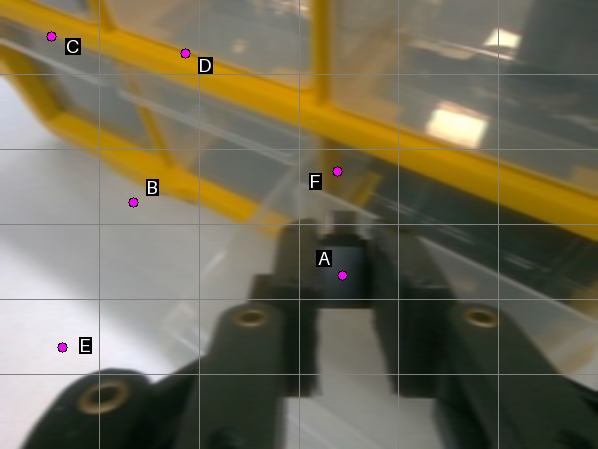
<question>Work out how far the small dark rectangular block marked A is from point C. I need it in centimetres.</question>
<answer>It's about 23 centimeters.</answer>
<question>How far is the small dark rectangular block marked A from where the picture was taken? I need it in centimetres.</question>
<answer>10 centimeters.</answer>
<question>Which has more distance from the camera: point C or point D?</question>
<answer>Looks like point C.</answer>
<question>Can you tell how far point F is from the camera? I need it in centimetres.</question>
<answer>It's 18 centimeters away.</answer>
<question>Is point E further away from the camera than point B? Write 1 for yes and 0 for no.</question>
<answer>0</answer>
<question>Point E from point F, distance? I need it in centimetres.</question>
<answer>Around 19 centimeters.</answer>
